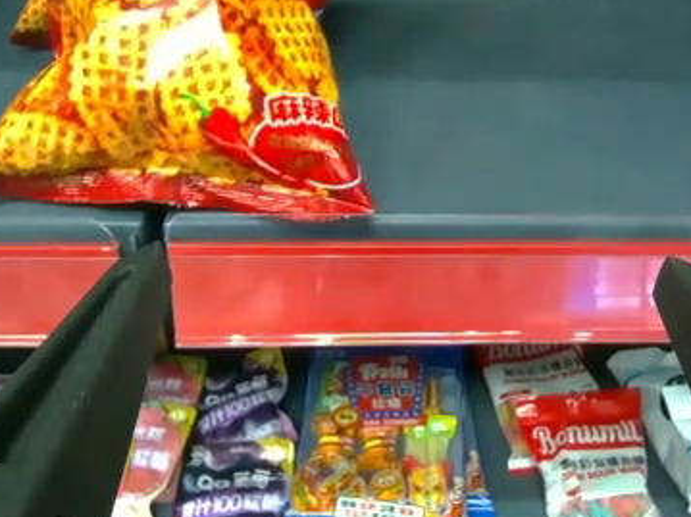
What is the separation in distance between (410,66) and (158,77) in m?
0.175

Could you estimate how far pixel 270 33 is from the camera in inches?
9.09

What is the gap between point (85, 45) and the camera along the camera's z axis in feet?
0.719

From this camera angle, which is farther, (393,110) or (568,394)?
(568,394)

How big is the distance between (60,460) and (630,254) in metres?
0.218

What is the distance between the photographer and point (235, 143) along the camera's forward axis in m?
0.227

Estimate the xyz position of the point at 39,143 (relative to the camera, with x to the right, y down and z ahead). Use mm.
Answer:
(-107, -40, 231)

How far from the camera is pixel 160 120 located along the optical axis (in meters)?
0.223

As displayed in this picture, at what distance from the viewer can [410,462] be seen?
55.6 cm

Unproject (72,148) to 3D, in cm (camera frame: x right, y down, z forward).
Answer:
(-9.6, -3.8, 23.1)

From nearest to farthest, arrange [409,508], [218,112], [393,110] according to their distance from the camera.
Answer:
[218,112] < [393,110] < [409,508]

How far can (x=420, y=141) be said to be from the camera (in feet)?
0.974

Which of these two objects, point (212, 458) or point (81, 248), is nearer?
point (81, 248)

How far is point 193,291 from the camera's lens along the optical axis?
0.239m

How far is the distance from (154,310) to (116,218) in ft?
0.455

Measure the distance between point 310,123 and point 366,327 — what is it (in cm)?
7.8

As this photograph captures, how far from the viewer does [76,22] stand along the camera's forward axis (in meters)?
0.230

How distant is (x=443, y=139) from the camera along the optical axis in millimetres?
298

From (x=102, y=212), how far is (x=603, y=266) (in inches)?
7.54

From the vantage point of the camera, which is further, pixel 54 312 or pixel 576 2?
pixel 576 2

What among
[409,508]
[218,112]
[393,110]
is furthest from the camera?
[409,508]

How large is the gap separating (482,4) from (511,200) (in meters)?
0.213

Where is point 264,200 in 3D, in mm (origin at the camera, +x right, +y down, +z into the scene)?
(-29, -21, 236)
